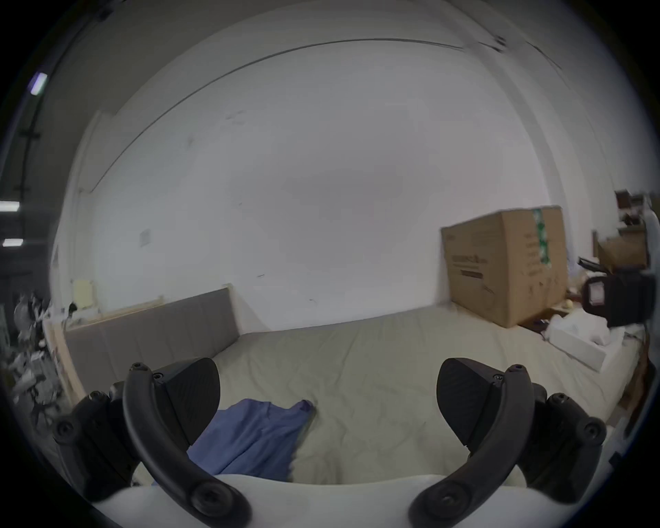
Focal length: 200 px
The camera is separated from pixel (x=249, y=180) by 1.30 meters.
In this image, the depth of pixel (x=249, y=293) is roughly 1.32 meters.
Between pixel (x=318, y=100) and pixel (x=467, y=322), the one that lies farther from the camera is pixel (x=318, y=100).
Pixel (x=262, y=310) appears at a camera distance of 1.32 meters.
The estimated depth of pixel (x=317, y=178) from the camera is 1.24 meters.
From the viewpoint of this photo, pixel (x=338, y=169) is 1.23 meters away.
